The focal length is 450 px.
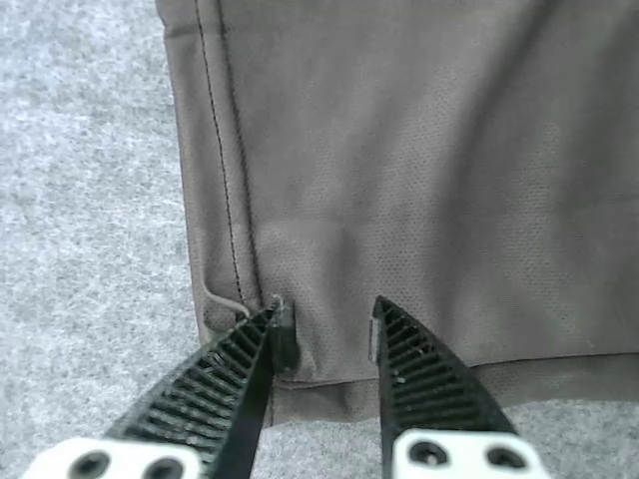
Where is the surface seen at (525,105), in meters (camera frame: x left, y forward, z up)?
(-0.069, 0.146, 0.042)

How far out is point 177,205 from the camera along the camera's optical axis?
15.5 centimetres

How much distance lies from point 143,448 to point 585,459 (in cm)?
15.5

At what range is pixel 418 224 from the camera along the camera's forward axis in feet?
0.475

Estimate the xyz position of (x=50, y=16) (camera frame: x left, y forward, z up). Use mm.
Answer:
(85, 150, 72)

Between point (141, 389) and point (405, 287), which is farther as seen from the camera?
point (141, 389)

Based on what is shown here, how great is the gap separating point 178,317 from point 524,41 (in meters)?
0.145

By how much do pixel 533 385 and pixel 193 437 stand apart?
0.396 feet

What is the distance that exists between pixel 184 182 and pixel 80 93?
0.150 ft

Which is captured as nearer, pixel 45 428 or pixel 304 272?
pixel 304 272

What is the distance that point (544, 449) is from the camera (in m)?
0.158

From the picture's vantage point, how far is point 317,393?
0.149 meters

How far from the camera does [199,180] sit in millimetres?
150

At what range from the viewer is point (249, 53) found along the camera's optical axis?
0.147 meters

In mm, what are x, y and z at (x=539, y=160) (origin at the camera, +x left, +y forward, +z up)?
(-74, 146, 24)

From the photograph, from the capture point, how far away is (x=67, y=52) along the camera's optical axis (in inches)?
5.94

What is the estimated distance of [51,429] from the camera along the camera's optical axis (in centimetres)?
16.8

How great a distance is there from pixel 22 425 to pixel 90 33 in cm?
14.2

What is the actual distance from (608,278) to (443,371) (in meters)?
0.088

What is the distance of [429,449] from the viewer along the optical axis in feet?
0.247
